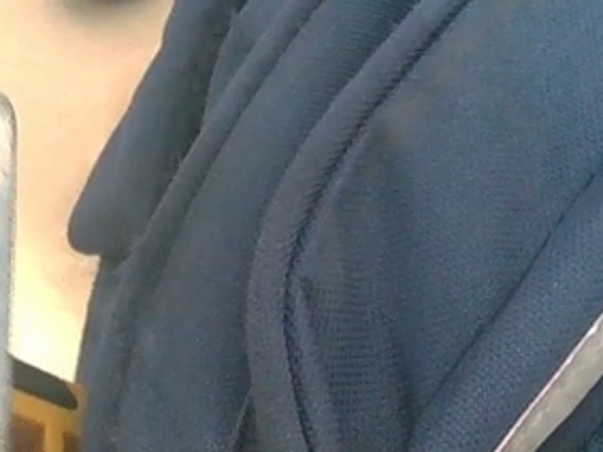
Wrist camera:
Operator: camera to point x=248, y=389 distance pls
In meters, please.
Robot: 0.11 m
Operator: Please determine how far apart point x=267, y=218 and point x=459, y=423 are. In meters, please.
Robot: 0.04 m
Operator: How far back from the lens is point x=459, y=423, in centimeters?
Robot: 11 cm
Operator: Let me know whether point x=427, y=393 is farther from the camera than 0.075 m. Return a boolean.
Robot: true
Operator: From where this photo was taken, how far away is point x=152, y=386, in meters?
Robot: 0.12 m
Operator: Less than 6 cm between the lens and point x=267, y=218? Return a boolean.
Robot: false
